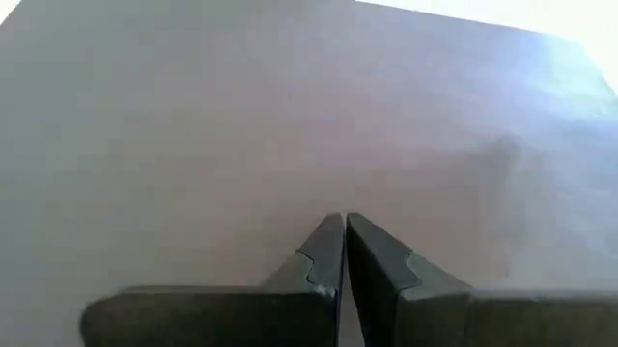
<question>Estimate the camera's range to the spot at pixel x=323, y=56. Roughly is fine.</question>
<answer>16 centimetres</answer>
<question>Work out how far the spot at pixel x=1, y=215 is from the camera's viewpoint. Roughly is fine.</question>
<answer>11 centimetres</answer>
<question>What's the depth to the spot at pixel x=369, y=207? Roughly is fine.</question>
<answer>12 centimetres</answer>
